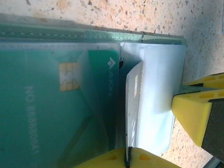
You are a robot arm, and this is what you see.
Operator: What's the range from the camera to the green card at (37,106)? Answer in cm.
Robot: 7.9 cm
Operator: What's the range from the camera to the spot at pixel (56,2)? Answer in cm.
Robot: 7.6 cm
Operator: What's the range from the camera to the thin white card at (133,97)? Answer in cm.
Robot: 9.8 cm
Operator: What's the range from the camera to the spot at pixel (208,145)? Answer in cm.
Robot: 11.8 cm
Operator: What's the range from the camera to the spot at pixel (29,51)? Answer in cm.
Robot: 7.3 cm
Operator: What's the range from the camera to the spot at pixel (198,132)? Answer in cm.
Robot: 11.9 cm
